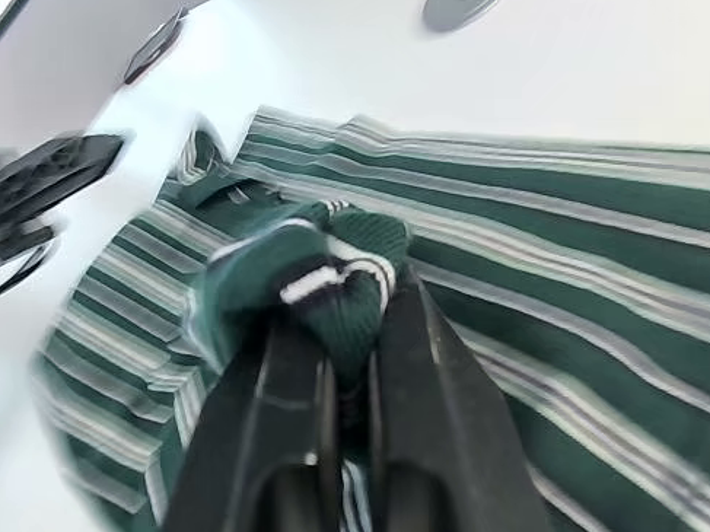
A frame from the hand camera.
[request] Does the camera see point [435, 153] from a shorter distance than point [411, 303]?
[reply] no
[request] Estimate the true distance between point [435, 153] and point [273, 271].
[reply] about 13.9 centimeters
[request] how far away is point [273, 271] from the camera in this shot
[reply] about 6.8 centimeters
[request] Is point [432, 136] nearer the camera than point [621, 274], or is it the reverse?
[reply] point [621, 274]
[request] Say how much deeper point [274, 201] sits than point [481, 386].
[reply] about 17.6 centimeters
